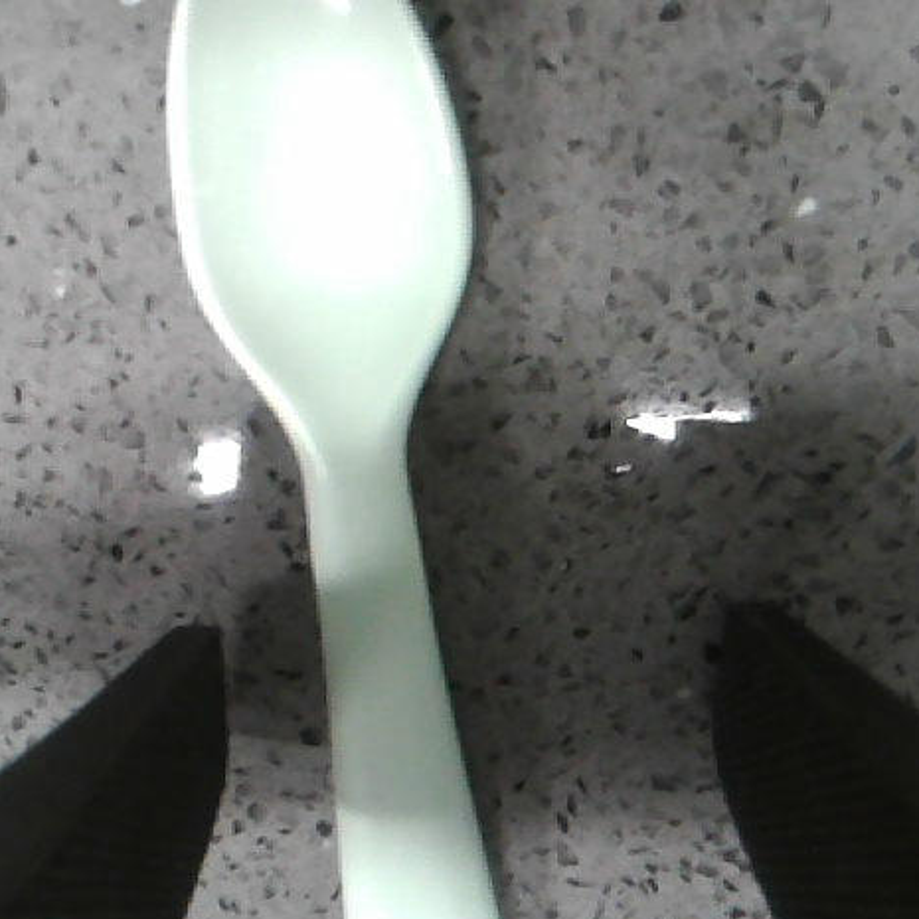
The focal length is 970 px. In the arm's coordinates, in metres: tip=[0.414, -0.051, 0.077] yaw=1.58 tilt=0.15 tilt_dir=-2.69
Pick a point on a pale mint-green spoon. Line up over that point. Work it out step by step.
Pale mint-green spoon: at (319, 167)
Going straight down, the gripper lands at: (471, 656)
Gap right in the image ≈ -0.017 m
Gap up in the image ≈ 0.060 m
Image right, in the arm's axes = (cos(yaw), sin(yaw)) = (cos(1.58), sin(1.58)) = (-0.009, 1.000)
Image up, in the arm's axes = (-sin(yaw), cos(yaw)) = (-1.000, -0.009)
Move = gap right × image right + gap up × image up = -0.017 × (-0.009, 1.000) + 0.060 × (-1.000, -0.009) = (-0.060, -0.018) m
New position = tip + move = (0.414, -0.051) + (-0.060, -0.018) = (0.354, -0.069) m
Distance to move = √((-0.060)² + (-0.018)²) = 0.063 m
Lined up already (within 0.02 m)? 0.063 ≥ 0.02, so no
